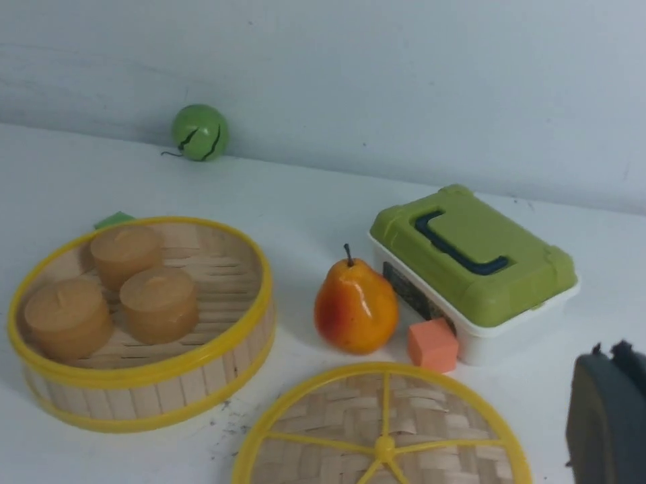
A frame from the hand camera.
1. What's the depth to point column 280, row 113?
About 879 mm.
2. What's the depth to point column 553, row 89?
About 736 mm.
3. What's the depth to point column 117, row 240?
About 609 mm.
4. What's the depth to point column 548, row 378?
About 548 mm.
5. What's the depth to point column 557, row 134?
About 767 mm.
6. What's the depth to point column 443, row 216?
About 617 mm.
